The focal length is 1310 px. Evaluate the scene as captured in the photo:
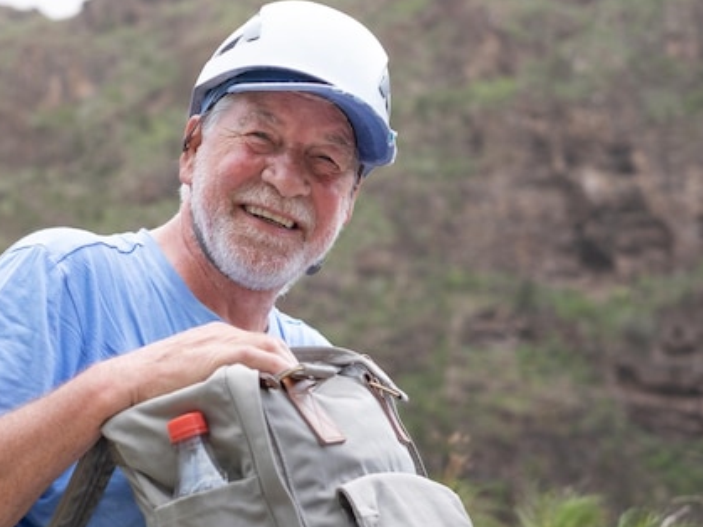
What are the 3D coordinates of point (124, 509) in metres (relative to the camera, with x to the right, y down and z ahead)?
(-0.24, 0.27, 1.41)

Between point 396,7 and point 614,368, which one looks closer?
point 614,368

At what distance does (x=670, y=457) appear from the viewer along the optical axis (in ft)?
104

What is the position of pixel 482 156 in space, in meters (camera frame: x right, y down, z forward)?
(4.09, -3.33, 41.34)

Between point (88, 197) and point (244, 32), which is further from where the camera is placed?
point (88, 197)

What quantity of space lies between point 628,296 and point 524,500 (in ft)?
109

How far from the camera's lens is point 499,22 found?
4423 centimetres

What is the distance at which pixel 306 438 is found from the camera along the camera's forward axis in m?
1.27

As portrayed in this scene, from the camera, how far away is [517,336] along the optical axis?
119 ft

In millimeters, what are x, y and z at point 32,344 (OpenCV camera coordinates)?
(-340, 87, 1386)

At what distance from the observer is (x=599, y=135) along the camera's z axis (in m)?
38.5

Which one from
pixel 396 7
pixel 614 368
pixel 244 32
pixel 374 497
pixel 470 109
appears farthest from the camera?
pixel 396 7

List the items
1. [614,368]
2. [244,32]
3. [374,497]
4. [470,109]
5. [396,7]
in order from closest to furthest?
[374,497] < [244,32] < [614,368] < [470,109] < [396,7]

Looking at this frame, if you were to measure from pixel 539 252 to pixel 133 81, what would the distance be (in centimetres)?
1904

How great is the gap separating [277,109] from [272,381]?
47 cm

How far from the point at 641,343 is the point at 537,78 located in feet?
34.8

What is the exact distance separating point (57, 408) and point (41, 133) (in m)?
47.8

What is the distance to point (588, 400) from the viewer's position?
3389 centimetres

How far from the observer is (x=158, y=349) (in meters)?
1.31

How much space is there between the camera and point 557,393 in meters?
33.5

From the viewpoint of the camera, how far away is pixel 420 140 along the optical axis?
141 ft

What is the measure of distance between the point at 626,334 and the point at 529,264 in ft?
13.0
